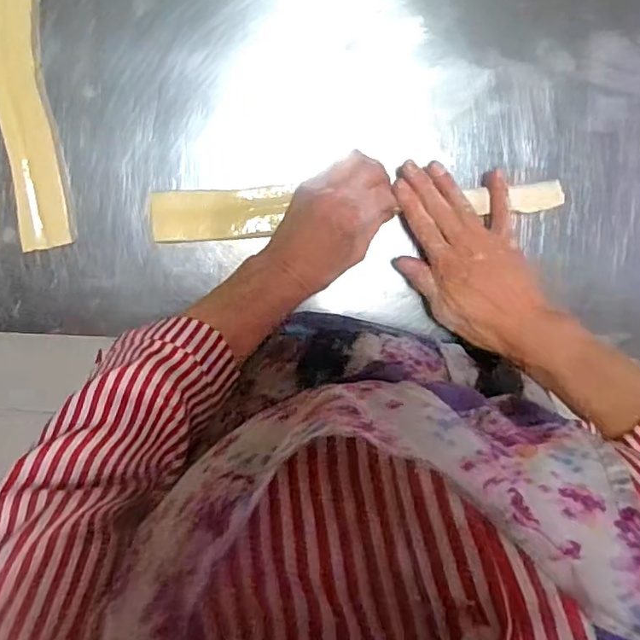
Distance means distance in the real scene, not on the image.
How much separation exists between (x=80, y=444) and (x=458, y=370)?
255 millimetres

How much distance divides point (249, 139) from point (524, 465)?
0.369 m

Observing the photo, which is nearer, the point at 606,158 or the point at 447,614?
the point at 447,614

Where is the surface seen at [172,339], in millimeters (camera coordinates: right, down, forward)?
(-94, 9, 369)

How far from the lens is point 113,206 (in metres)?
0.496

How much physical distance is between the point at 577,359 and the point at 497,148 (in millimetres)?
195

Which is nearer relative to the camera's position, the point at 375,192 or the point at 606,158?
the point at 375,192

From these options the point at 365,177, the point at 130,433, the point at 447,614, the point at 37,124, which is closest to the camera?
the point at 447,614

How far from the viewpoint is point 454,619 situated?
7.67 inches

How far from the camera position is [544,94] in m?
0.505

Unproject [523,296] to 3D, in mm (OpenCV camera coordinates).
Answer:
(162, -24, 473)

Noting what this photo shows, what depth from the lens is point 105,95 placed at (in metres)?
0.477

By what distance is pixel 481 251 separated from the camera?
473 millimetres

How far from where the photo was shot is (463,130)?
1.658 ft

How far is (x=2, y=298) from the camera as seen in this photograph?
0.503m

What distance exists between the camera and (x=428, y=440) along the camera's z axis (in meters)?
0.229

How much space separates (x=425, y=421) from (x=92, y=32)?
443 mm

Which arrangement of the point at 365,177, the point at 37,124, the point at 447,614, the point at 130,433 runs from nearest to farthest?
the point at 447,614 < the point at 130,433 < the point at 365,177 < the point at 37,124

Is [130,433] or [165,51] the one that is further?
[165,51]

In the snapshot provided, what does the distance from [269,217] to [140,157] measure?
0.128 meters

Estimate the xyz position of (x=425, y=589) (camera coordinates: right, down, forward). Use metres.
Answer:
(0.033, 0.083, 0.202)

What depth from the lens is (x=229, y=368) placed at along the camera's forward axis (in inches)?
15.33
